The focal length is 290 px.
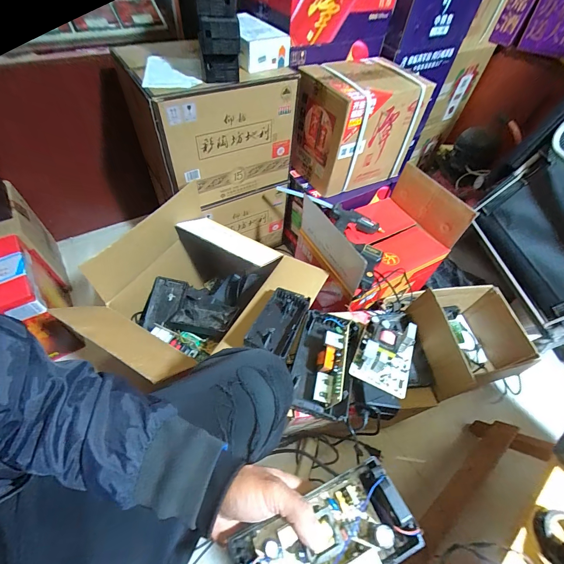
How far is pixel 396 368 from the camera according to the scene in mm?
602

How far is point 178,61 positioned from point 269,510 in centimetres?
85.1

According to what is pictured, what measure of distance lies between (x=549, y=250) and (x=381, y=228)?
19.27 inches

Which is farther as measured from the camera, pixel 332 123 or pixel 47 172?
pixel 47 172

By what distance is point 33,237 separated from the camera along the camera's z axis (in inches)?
33.59

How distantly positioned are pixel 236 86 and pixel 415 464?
106.4 centimetres

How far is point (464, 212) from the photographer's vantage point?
0.82m

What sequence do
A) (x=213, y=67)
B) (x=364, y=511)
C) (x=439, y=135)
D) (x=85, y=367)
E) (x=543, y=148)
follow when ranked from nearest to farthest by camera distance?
1. (x=364, y=511)
2. (x=85, y=367)
3. (x=213, y=67)
4. (x=543, y=148)
5. (x=439, y=135)

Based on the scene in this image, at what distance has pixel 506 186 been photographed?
966 mm

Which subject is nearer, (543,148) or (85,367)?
(85,367)

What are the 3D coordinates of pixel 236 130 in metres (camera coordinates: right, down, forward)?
(-0.115, -0.385, 0.745)

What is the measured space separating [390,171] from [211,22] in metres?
0.66

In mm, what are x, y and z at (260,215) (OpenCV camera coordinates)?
(-76, -233, 1035)

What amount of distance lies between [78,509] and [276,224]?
3.093ft

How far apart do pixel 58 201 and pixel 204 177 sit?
0.74 meters

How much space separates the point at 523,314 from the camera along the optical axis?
104.2 cm

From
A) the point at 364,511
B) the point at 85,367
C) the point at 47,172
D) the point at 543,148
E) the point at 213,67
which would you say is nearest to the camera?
the point at 364,511

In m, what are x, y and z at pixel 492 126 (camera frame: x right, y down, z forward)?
(0.983, -0.726, 1.372)

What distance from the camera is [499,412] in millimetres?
929

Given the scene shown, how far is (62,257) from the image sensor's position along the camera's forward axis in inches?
42.82

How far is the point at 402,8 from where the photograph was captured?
81.2 cm

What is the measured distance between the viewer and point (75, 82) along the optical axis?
866 millimetres

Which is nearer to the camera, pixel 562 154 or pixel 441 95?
pixel 562 154
